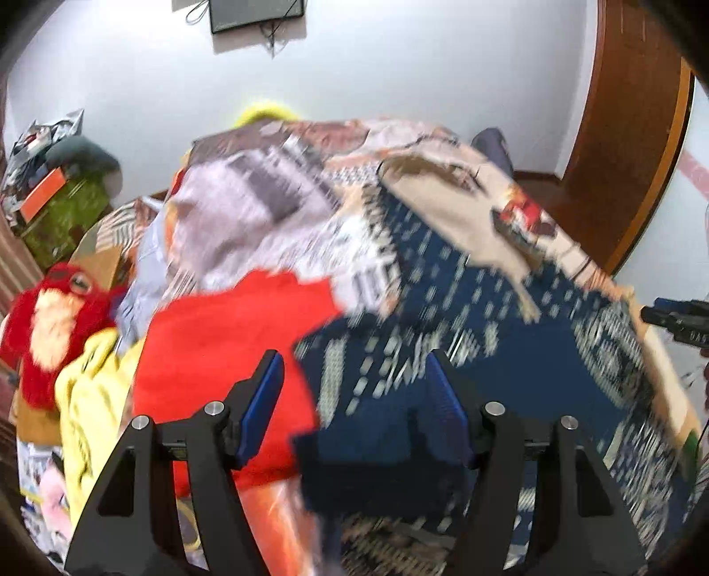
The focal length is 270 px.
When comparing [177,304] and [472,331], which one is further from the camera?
[177,304]

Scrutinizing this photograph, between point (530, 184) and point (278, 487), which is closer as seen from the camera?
point (278, 487)

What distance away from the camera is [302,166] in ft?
1.585

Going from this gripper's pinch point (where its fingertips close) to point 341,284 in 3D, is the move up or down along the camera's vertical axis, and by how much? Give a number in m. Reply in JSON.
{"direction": "up", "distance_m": 0.036}

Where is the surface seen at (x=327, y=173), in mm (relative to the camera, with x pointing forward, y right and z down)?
(509, -56, -223)

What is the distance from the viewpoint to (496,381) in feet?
0.719

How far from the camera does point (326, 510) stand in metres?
0.157

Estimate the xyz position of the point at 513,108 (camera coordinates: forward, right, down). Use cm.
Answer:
(119.3, 96.4, -108.2)

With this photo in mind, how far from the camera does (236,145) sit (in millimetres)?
449

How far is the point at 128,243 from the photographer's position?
59.1 cm

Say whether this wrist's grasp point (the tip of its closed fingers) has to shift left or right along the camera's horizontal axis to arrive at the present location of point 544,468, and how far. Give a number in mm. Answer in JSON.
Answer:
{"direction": "right", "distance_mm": 56}

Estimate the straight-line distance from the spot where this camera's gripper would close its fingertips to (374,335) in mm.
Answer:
104

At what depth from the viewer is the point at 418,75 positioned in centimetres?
102.3

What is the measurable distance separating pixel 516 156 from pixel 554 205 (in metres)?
0.427

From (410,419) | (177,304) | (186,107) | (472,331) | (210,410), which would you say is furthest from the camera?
(186,107)

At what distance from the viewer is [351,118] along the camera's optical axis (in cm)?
116.4

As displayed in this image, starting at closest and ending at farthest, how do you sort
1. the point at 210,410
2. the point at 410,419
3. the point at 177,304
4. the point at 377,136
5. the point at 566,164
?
the point at 210,410 < the point at 410,419 < the point at 177,304 < the point at 377,136 < the point at 566,164

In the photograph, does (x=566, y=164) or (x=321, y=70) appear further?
(x=566, y=164)

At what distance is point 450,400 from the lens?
80mm

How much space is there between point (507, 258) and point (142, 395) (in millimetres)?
451

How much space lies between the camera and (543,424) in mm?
61

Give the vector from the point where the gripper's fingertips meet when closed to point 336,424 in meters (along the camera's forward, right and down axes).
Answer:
(0.063, -0.015, 0.075)

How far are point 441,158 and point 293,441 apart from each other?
1.769 ft

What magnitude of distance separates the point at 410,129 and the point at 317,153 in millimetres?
245

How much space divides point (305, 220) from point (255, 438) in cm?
41.0

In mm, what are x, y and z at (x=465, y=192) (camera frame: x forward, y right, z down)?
(361, 161, -136)

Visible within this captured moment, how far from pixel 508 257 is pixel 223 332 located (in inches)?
13.77
